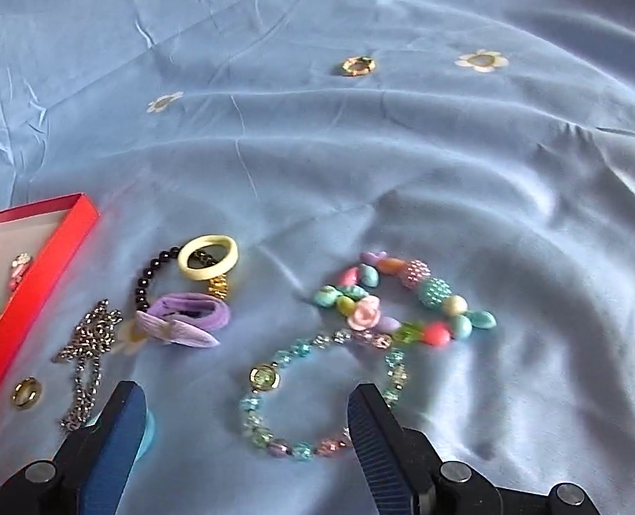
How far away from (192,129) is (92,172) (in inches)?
4.35

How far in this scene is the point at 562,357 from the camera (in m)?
0.138

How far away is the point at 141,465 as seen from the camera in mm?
153

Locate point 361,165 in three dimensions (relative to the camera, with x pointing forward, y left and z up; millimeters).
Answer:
(246, -27, 54)

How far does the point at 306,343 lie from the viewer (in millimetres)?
182

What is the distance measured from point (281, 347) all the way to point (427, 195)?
0.110 m

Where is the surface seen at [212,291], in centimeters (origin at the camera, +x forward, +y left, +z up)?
(21.9, 5.6, -1.8)

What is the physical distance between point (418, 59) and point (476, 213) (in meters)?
0.207

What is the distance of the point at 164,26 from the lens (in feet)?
1.520

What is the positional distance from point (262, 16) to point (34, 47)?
34.3cm

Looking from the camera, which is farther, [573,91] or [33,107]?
[33,107]

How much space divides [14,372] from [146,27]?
457 millimetres

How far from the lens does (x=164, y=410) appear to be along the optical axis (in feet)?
0.574

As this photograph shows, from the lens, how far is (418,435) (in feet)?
0.292

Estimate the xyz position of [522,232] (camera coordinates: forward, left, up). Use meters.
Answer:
(0.178, -0.095, 0.012)

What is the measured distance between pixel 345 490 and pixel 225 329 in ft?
0.334

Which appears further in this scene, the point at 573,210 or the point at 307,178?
the point at 307,178

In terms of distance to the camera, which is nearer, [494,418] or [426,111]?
[494,418]

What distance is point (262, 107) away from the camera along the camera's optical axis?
0.335 m

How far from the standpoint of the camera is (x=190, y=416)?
16.9cm

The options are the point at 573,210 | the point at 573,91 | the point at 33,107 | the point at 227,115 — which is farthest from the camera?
the point at 33,107

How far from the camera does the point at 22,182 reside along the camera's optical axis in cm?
45.5

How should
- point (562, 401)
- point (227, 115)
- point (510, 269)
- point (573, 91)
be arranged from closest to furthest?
point (562, 401) < point (510, 269) < point (573, 91) < point (227, 115)
